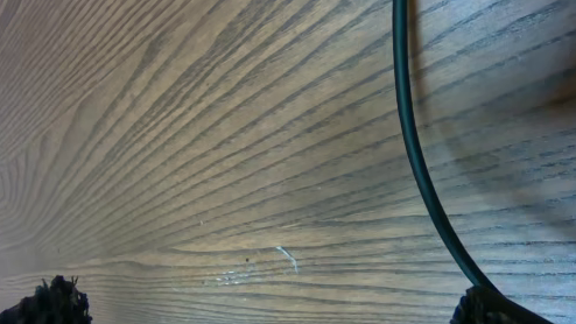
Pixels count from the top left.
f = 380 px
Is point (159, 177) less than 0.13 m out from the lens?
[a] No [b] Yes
a
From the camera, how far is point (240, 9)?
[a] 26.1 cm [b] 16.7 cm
b
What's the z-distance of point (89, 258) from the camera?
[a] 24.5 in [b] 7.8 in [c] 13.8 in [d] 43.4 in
c
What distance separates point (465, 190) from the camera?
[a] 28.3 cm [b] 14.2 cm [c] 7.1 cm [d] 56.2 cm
b
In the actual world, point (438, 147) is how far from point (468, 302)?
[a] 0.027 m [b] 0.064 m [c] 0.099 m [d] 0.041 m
b
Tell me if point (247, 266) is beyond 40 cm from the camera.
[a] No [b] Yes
a
